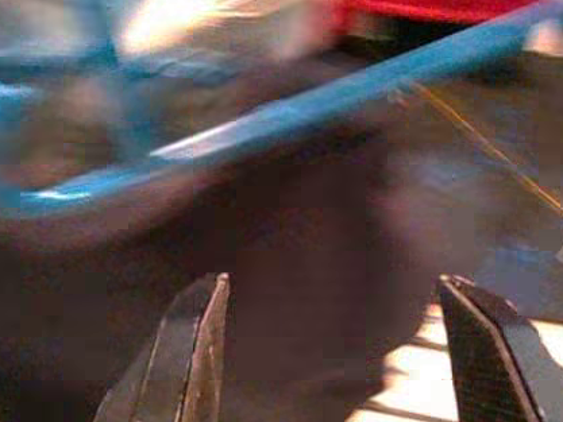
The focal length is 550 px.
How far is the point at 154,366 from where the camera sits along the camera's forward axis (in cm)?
7.8

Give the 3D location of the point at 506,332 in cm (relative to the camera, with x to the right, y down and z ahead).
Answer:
(3.4, 1.8, 8.3)

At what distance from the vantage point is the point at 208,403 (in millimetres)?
84

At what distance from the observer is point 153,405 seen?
0.237 ft

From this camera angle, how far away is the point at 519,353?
0.258 feet

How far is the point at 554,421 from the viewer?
69mm

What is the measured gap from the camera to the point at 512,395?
76 mm

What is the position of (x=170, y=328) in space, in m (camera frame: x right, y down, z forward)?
(-0.017, 0.018, 0.085)

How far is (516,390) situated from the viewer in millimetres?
75

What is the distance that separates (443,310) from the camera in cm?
10.5

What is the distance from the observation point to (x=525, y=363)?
3.03 inches
